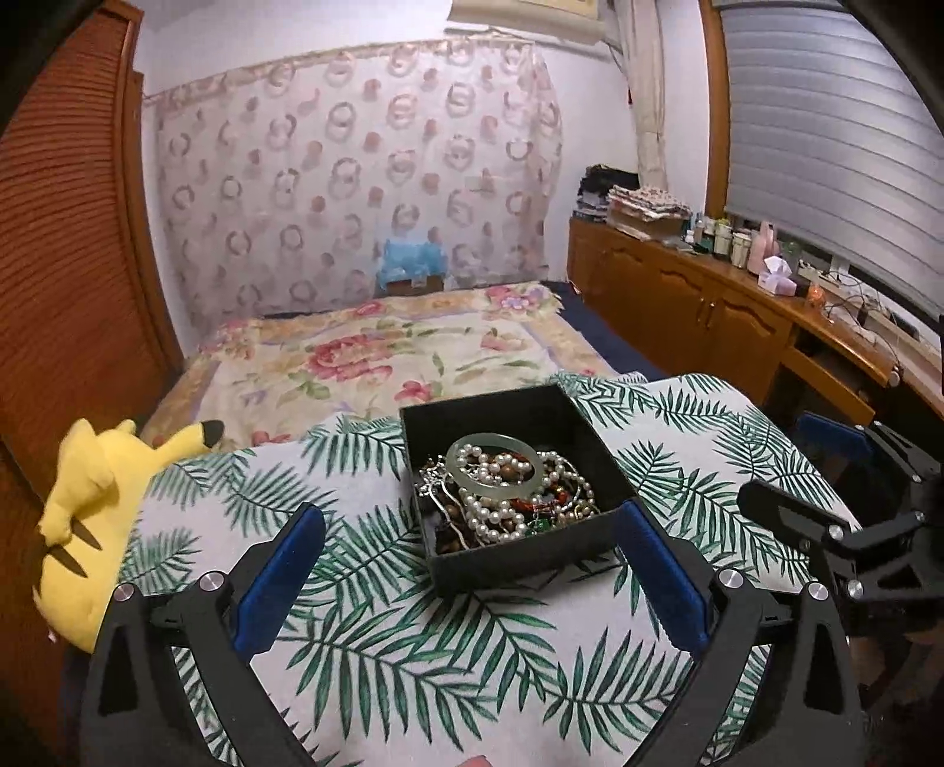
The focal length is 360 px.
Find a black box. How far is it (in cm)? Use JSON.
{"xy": [542, 416], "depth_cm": 29.3}
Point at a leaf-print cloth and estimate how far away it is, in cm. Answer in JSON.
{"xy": [561, 666], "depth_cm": 16.3}
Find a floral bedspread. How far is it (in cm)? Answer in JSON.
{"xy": [270, 379], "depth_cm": 93.9}
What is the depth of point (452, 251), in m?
1.933
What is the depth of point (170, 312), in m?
1.584
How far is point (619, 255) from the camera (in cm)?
164.6
